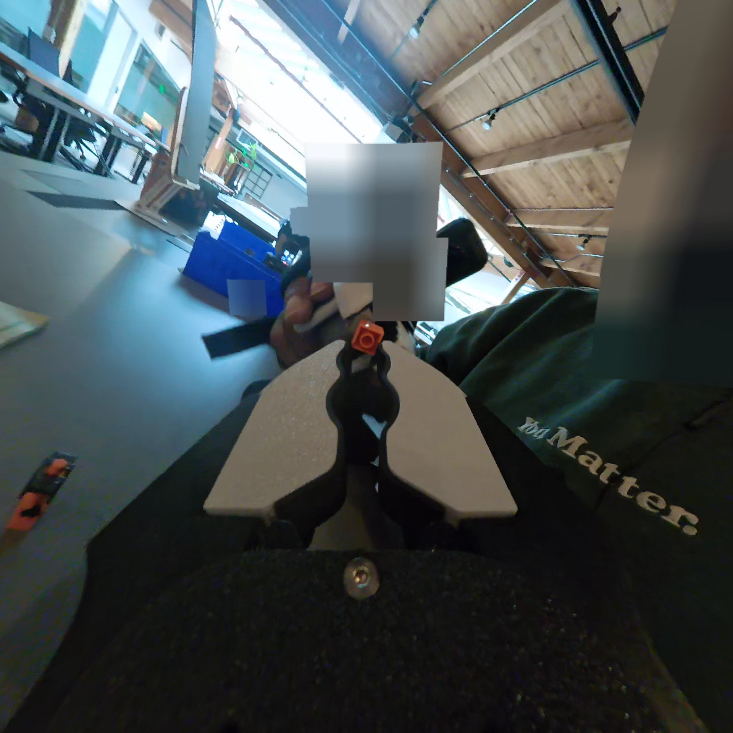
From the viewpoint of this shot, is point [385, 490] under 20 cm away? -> Yes.
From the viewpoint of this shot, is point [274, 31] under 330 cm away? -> No.
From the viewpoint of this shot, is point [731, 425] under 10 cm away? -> No.
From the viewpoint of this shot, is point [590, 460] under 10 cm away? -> No.
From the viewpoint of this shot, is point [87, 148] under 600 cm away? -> Yes.
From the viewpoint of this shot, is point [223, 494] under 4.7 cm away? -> No.
